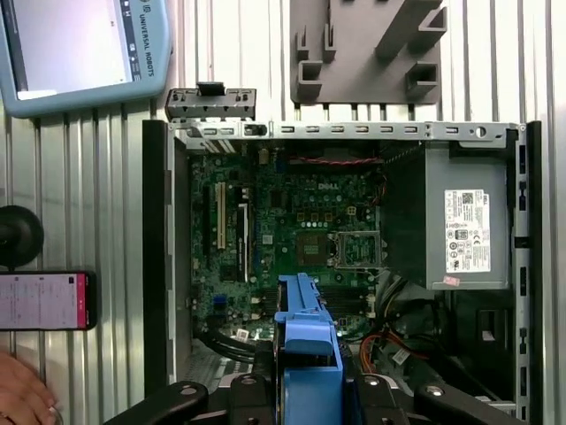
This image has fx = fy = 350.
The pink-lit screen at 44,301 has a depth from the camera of 18 in.
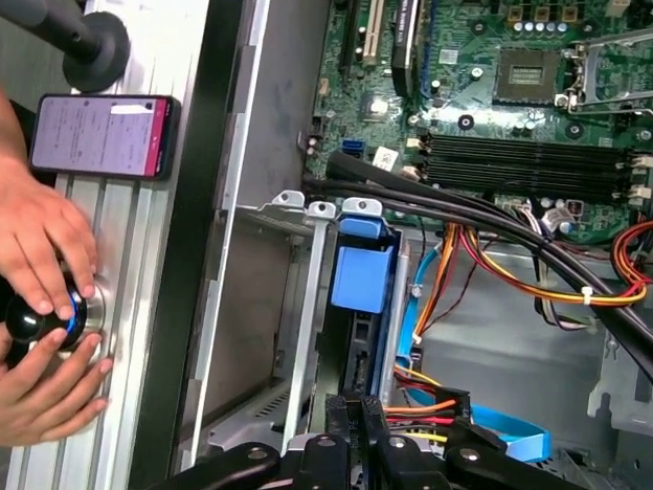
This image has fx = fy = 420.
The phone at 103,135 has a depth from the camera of 16 in.
